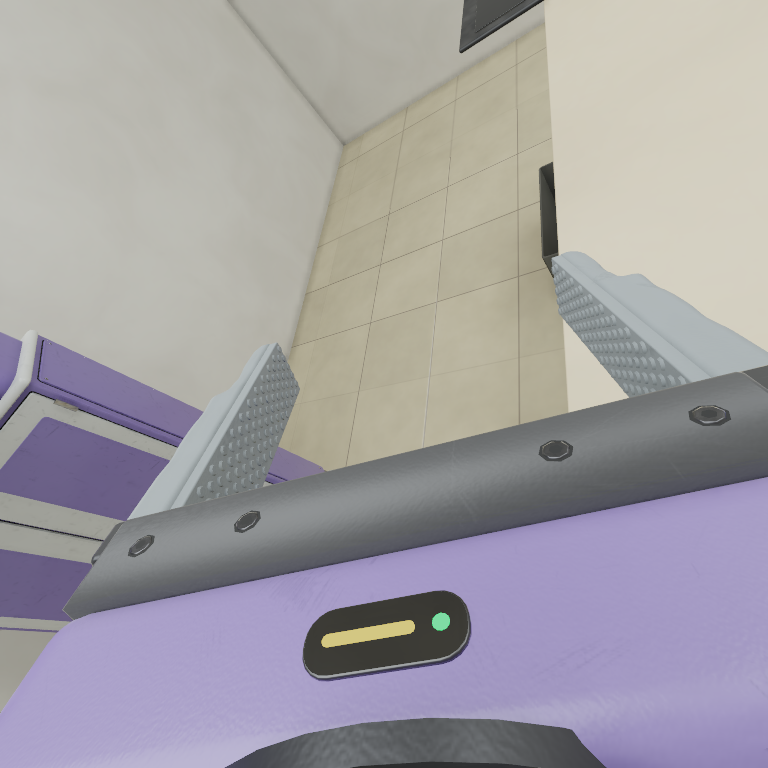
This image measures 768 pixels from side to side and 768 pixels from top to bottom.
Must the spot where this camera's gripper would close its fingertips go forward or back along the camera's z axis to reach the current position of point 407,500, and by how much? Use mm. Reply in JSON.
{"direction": "back", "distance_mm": 116}

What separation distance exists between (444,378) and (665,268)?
1.064 meters

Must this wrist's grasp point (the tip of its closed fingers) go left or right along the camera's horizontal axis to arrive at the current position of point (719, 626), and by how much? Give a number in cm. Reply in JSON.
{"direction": "right", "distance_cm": 1.7}

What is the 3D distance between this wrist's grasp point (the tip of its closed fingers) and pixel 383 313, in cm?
161.0

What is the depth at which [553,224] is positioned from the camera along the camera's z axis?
136.9cm

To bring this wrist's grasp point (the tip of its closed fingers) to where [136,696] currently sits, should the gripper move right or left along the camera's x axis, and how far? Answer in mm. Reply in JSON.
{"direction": "left", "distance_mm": 42}

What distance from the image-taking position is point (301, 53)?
7.417 ft

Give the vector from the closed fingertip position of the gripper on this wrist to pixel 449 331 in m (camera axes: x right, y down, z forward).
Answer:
(0.207, -0.154, 1.343)

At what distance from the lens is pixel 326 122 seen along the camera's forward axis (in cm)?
256.5

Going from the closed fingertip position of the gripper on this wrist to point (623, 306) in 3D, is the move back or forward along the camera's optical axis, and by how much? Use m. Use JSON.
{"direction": "back", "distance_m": 0.065}

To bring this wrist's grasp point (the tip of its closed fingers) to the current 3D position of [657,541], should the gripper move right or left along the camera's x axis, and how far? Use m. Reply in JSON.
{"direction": "right", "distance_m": 0.017}

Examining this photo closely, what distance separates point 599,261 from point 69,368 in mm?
801

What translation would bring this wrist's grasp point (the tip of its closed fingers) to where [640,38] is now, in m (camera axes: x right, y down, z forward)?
(0.287, -0.382, 0.349)

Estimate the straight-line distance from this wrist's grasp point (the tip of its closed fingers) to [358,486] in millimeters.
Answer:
118

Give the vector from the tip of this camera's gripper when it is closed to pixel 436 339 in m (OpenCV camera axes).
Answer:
(0.165, -0.129, 1.362)

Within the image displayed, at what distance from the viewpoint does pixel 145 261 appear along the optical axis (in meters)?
1.558

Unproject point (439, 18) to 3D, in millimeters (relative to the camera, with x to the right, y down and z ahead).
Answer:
(250, -1648, 2056)

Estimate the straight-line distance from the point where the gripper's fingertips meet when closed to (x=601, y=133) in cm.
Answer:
46.6

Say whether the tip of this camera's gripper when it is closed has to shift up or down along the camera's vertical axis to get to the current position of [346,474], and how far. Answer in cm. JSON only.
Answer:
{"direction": "down", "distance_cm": 3.8}

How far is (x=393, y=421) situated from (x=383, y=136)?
5.668 feet
